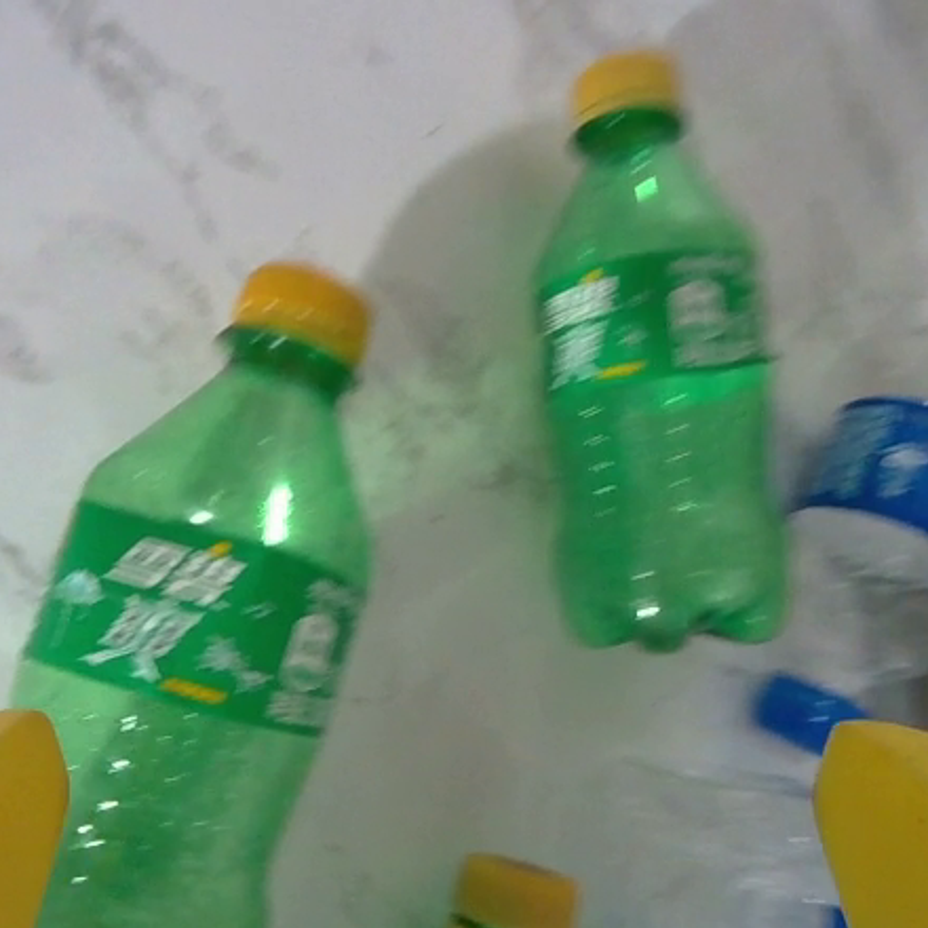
Can you tell me which way the gripper should slide sideways to avoid the yellow cap at x=511, y=916? left
In the picture, do the jaws of the gripper sit to the left or to the right of the green bottle at x=190, y=697? right
To reach the green bottle at x=190, y=697 in this image, which way should the yellow cap at x=511, y=916 go vertically? up
